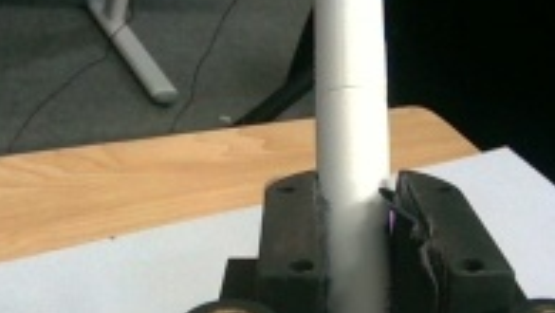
[request] does the camera sit more than 0.54m from point (7, 217)
A: Yes
B: No
[reply] B
[request] Tell me the distance from the viewpoint to point (286, 49).
A: 3.2m
B: 2.1m
C: 1.4m
[reply] B
[request] Depth estimate for point (456, 95), please.
A: 2.8m
B: 1.8m
C: 1.2m
[reply] C
